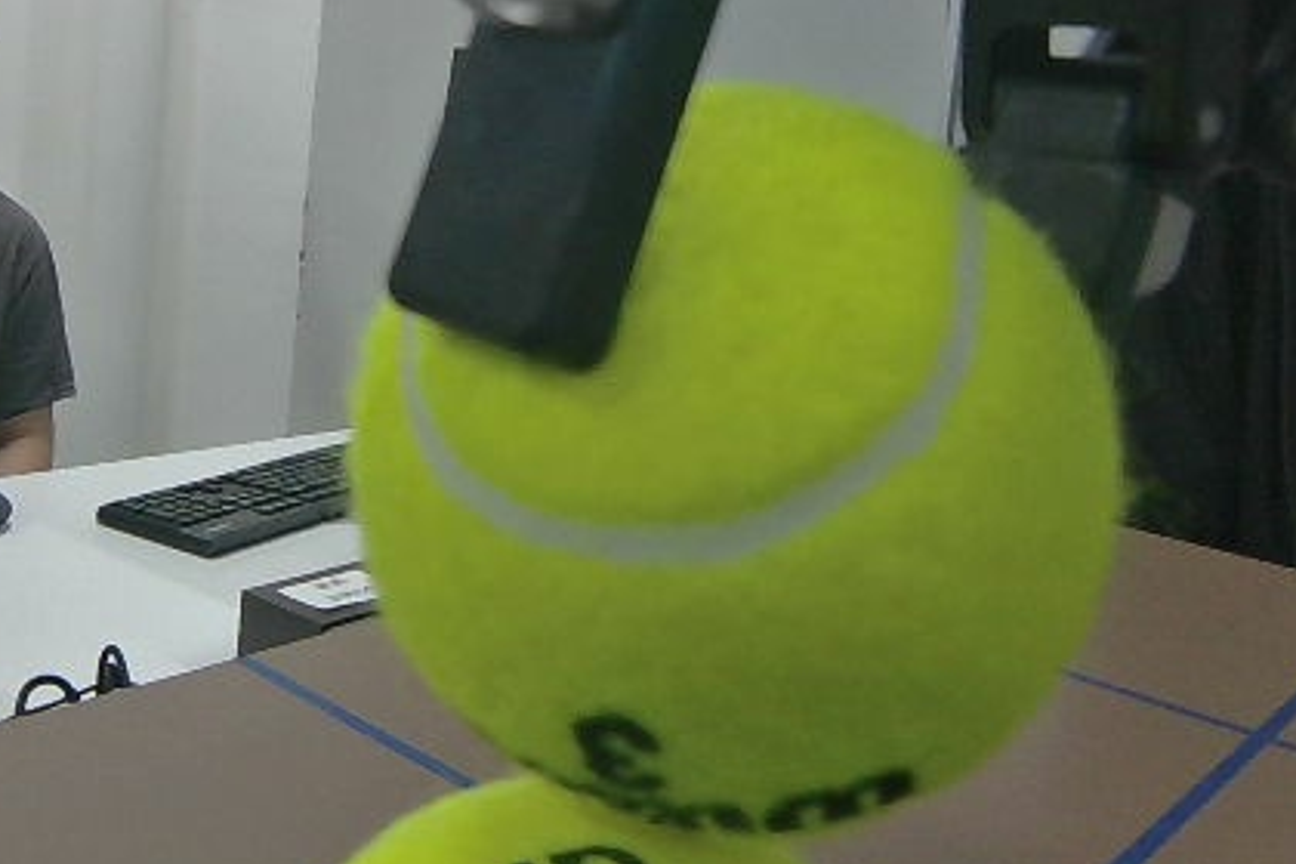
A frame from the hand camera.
Compared to 30 mm, is the ball seen at <748, 578> wider?
yep

